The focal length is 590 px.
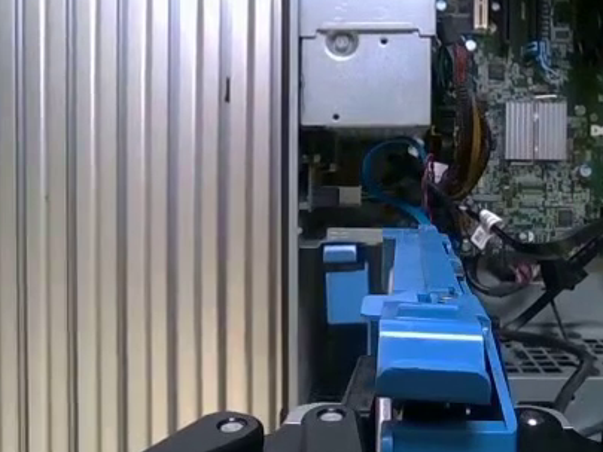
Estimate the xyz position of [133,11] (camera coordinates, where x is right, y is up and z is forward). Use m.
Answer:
(-0.128, 0.165, 0.458)

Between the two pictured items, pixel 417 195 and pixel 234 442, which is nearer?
pixel 234 442

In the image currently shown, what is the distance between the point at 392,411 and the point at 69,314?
421 mm

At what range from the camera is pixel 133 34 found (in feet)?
1.507

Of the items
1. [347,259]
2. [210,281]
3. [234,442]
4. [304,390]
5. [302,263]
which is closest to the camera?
[234,442]

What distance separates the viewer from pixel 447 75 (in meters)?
0.371

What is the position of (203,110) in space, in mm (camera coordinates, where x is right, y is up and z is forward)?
(-74, 89, 458)

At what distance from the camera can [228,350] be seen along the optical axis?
1.540 ft

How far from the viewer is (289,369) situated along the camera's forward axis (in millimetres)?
291

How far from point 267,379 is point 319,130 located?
0.236 metres

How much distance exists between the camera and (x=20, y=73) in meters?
0.477

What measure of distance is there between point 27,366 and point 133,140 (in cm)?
19.6

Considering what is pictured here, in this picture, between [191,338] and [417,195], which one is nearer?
[417,195]

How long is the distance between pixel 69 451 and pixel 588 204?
440 millimetres

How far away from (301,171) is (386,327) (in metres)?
0.194

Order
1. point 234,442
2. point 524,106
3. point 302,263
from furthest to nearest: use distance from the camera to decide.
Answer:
1. point 524,106
2. point 302,263
3. point 234,442

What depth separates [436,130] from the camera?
1.314ft

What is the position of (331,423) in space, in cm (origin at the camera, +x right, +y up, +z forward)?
(0.6, -3.7, 11.4)

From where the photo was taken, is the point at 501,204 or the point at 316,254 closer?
the point at 316,254

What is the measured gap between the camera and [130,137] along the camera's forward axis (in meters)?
0.465

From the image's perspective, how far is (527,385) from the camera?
0.344 metres

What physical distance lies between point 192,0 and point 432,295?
376mm

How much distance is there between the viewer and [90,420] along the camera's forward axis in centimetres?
48.7
